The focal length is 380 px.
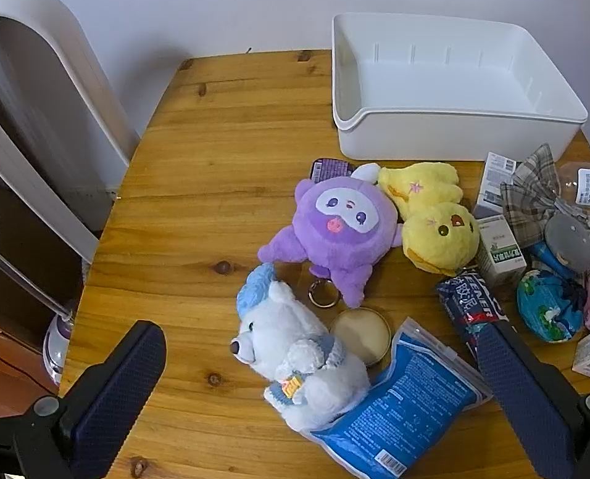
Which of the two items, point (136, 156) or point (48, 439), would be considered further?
point (136, 156)

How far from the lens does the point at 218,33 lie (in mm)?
583

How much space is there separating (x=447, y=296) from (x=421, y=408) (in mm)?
103

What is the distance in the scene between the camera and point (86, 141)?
832 mm

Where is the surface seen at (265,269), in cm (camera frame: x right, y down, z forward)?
(-2.5, 2.5, 31.7)

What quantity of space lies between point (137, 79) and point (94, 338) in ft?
1.78

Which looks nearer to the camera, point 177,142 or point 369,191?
point 369,191

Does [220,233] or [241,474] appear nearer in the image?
[241,474]

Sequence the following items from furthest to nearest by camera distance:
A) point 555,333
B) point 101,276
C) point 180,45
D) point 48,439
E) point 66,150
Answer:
1. point 66,150
2. point 180,45
3. point 101,276
4. point 555,333
5. point 48,439

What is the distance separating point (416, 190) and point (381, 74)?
288 mm

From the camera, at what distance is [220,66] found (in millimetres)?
596

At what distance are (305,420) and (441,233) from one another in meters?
0.19

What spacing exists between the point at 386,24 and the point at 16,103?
874 mm

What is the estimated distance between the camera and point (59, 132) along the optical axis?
807 mm

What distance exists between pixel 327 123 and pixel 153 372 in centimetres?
43.9

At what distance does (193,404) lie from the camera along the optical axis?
309mm

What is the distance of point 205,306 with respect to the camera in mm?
362

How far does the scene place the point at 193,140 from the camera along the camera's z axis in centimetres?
49.5

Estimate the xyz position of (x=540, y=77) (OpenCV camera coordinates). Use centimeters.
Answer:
(36.0, -23.4, 43.3)

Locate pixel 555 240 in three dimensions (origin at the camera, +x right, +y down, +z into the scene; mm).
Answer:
(255, 5, 309)

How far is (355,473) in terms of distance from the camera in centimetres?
24.2

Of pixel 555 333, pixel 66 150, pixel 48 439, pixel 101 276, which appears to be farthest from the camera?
pixel 66 150

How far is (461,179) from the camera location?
0.41m
